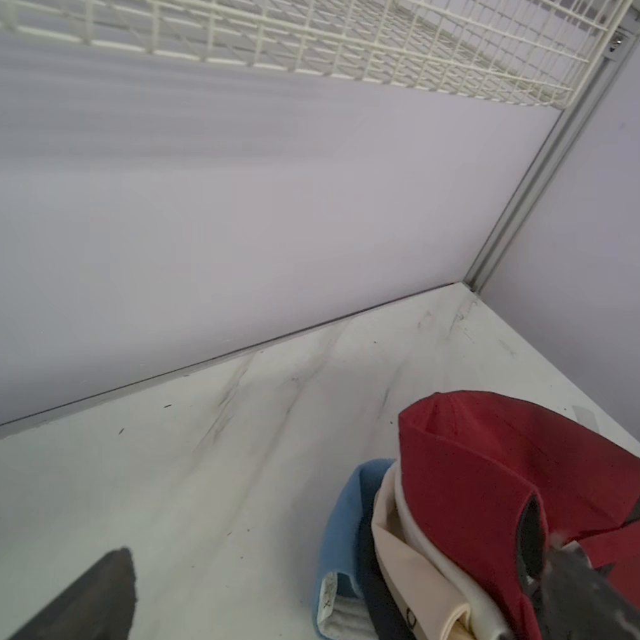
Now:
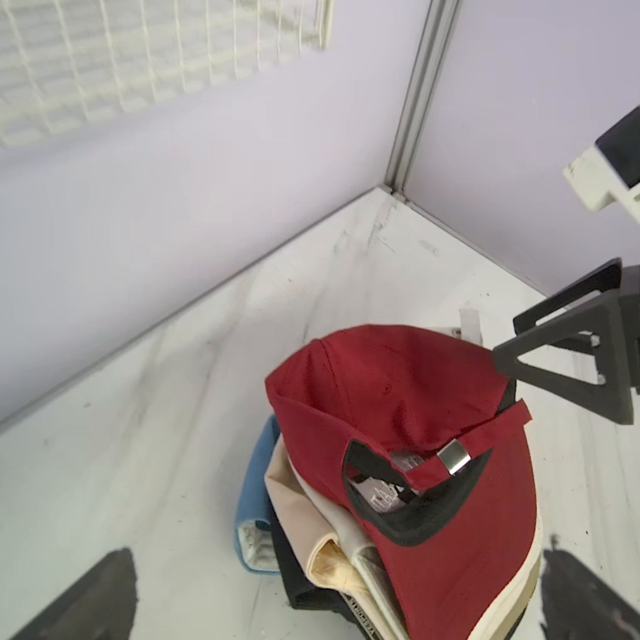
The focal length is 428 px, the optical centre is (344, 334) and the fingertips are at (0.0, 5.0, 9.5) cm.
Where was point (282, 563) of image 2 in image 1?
[382, 630]
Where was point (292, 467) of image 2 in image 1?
[406, 519]
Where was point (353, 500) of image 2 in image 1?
[516, 567]
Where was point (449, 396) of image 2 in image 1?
[570, 491]
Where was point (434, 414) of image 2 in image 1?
[550, 508]
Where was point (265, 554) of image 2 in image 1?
[337, 621]
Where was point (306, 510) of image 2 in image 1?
[429, 571]
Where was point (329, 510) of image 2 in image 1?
[458, 577]
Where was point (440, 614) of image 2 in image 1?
out of view
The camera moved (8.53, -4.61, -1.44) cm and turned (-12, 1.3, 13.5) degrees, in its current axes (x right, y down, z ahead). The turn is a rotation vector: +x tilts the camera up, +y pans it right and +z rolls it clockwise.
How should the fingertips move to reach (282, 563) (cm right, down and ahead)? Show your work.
Same point in image 1: (382, 630)
Lens distortion: small
Corrected for the turn = (382, 630) rotated by (12, -1.3, -13.5) degrees = (420, 499)
Parallax in x = 420 - 282 = 138 px
Pixels from centre = 420 - 344 = 76 px
Depth = (focal length · move right - pixels from centre · move ahead) / parallax = (428 · 8.53 - 76 · (-1.44)) / 138 = (3650.84 - (-109.44)) / 138 = 3760.28 / 138 = 27.2 cm
Right of the camera ≈ -3.9 cm
Down from the camera ≈ 13.7 cm
Offset = (right, down, depth) - fingertips = (-3.9, 13.7, 27.2) - (0.0, 5.0, 9.5) = (-3.9, 8.7, 17.7) cm
Would the fingertips close on that exact spot? no
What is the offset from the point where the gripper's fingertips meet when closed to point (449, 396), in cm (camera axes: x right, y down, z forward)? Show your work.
Same point in image 1: (570, 491)
Lens distortion: small
Corrected for the turn = (570, 491) rotated by (12, -1.3, -13.5) degrees = (568, 343)
Parallax in x = 568 - 449 = 119 px
Pixels from centre = 568 - 344 = 224 px
Depth = (focal length · move right - pixels from centre · move ahead) / parallax = (428 · 8.53 - 224 · (-1.44)) / 119 = (3650.84 - (-322.56)) / 119 = 3973.4 / 119 = 33.4 cm
Right of the camera ≈ 8.2 cm
Down from the camera ≈ 4.6 cm
Offset = (right, down, depth) - fingertips = (8.2, 4.6, 33.4) - (0.0, 5.0, 9.5) = (8.2, -0.4, 23.9) cm
Would the fingertips close on that exact spot? no
